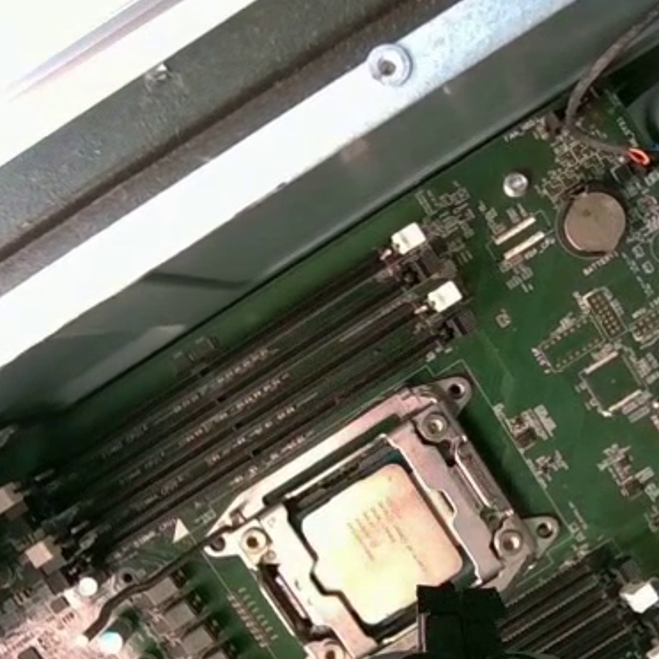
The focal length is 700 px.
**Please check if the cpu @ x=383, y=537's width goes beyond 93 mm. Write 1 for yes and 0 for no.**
0

